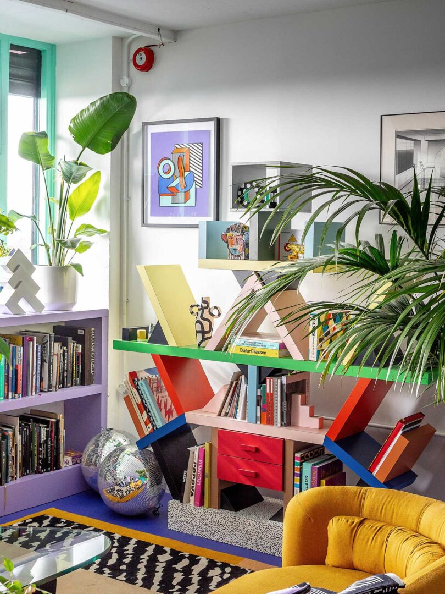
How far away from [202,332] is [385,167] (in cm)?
118

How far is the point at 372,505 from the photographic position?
99.4 inches

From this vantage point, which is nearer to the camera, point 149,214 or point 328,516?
point 328,516

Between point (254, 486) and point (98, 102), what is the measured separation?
2206 mm

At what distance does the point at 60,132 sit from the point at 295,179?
256 centimetres

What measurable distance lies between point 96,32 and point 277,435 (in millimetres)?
2509

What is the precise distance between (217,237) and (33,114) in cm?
175

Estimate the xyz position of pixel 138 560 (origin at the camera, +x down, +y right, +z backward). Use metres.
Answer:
(1.17, -0.37, -3.38)

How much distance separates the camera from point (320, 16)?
3.75 metres

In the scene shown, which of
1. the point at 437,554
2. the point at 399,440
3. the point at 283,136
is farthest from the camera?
the point at 283,136

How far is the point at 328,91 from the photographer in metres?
3.75

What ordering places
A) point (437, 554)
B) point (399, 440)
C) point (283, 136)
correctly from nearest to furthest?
point (437, 554), point (399, 440), point (283, 136)

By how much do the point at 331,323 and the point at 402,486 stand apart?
763 millimetres

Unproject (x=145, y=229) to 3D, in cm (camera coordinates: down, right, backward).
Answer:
(-40, -46, -450)

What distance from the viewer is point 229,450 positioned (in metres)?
3.66

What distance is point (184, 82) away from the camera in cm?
426

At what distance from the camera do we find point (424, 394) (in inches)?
138

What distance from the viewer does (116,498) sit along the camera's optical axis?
3895 millimetres

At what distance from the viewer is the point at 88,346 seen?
4449 millimetres

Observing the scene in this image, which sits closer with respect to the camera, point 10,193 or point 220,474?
point 220,474

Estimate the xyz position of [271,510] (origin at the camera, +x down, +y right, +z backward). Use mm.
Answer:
(1051, 243, -3762)

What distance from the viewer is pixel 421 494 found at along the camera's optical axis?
353 centimetres
